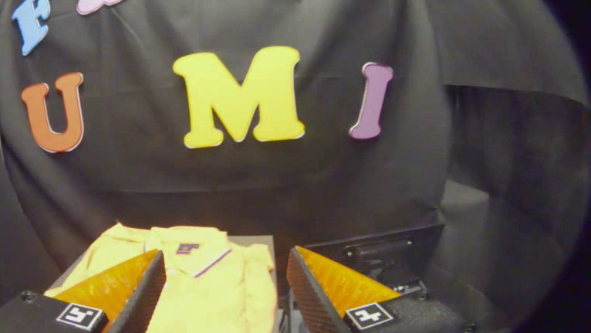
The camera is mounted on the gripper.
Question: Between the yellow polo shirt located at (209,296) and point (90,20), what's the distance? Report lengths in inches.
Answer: about 34.9 inches

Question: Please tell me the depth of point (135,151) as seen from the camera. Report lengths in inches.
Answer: about 25.0 inches

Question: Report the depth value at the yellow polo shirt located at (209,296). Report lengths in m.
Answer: about 0.273 meters

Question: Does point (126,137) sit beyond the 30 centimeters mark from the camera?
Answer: yes

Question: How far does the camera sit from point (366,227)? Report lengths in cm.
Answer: about 96.8 centimeters

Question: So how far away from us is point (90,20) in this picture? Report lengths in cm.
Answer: about 42.7 centimeters

